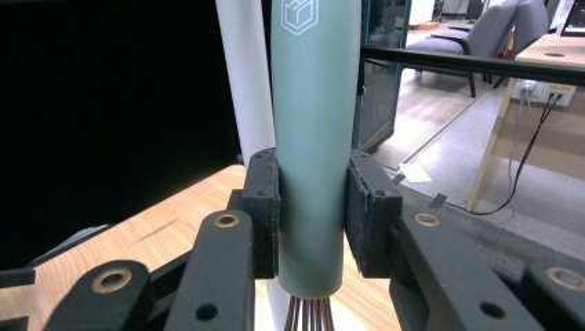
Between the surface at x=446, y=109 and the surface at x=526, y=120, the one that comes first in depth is the surface at x=526, y=120.
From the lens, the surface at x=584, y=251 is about 1.3 metres away.
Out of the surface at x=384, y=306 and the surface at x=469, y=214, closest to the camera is the surface at x=384, y=306.
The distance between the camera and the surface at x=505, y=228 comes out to 1.4 metres.
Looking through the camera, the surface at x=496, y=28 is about 2.6 metres away.
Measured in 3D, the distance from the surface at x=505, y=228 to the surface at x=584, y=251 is 0.3 metres.
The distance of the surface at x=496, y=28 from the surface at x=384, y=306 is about 3.2 metres.
